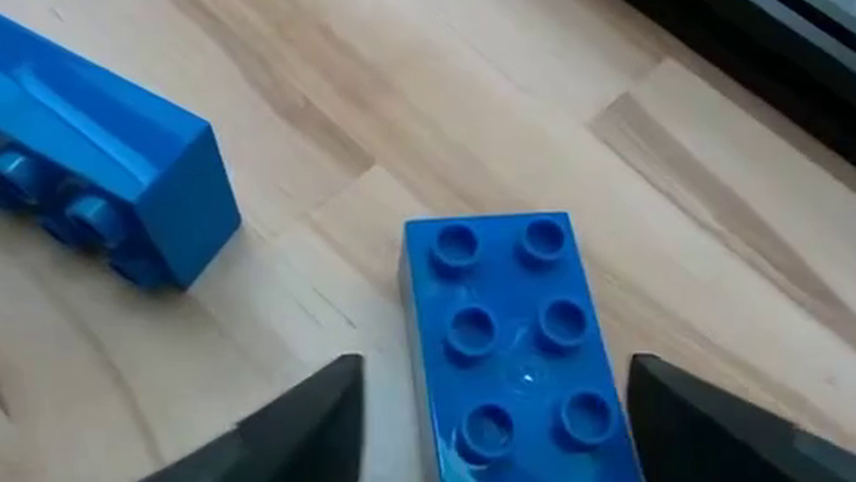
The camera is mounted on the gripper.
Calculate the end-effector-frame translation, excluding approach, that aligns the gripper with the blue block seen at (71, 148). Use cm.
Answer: Shift 6.8 centimetres left and 4.3 centimetres up.
